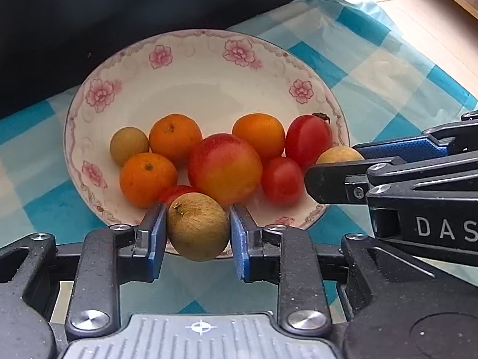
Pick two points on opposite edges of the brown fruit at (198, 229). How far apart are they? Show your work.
Real size ≈ 2.7 cm
Edges: (198, 193), (198, 261)
Apparent size = 261 - 193 = 68 px
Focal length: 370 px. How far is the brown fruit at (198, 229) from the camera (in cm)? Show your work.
Depth = focal length * real size / apparent size = 370 * 2.7 / 68 = 14.7 cm
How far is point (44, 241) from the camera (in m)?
0.093
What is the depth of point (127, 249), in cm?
10.4
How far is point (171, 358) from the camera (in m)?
0.051
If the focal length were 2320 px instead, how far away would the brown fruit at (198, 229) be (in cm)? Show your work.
Depth = focal length * real size / apparent size = 2320 * 2.7 / 68 = 92.1 cm
